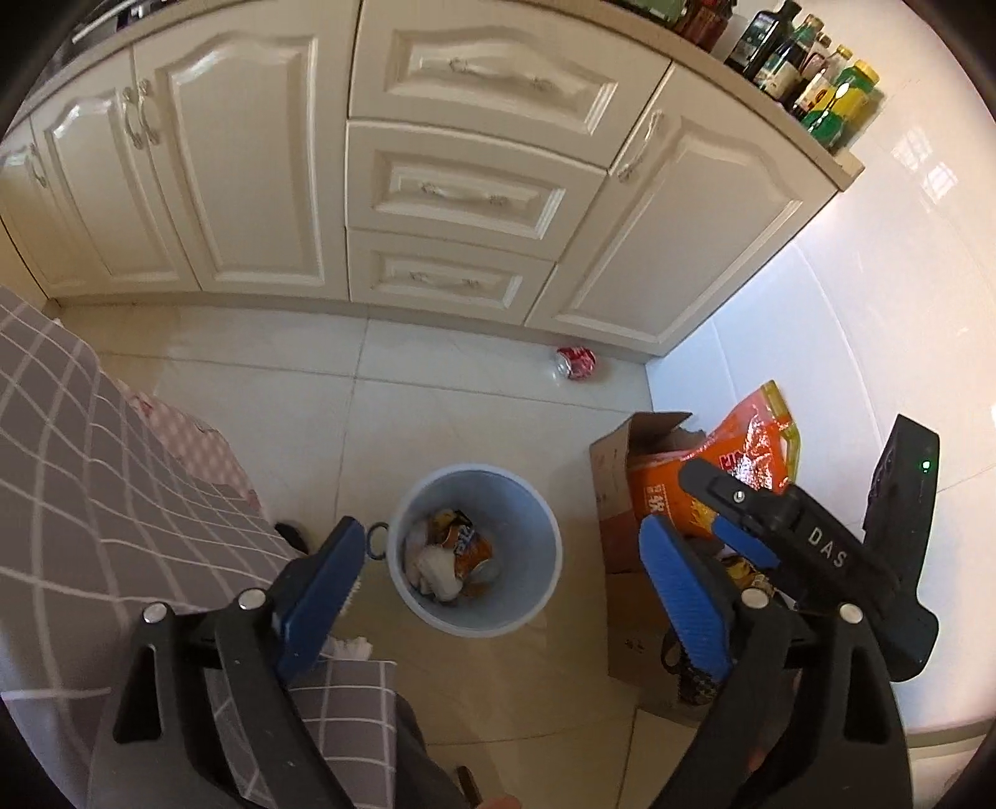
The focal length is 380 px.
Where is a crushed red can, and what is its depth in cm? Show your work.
Location: (575, 363)
Endpoints: (555, 364), (596, 364)
Apparent size = 596 - 555 = 41 px
True size ≈ 10.8 cm
Depth = focal length × true size / apparent size = 380 × 10.8 / 41 = 100.1 cm
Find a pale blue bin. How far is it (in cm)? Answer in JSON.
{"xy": [548, 560], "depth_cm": 53.3}
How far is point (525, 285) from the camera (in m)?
0.759
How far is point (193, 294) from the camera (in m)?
0.711
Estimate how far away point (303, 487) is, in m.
0.699
